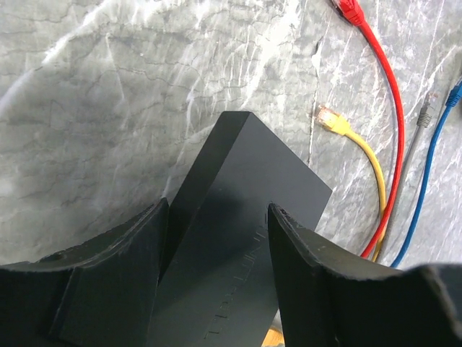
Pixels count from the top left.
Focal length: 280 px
Prompt: Would the red plug seen at (354, 14) remain out ahead of the end effector after it moves 0.2 m forward? Write 1 for yes and 0 for no.
Response: 0

Prompt: Could you work out how far sideways the hand has to go to line up with the yellow plug seen at (328, 118)?
Response: right 0.082 m

Prompt: Tell me which way, left or right, the TCP should go for the red plug seen at (354, 14).
Response: right

Prompt: What is the depth gap between the gripper fingertips and the yellow plug seen at (328, 118), along the approach direction only?
Response: 0.095 m

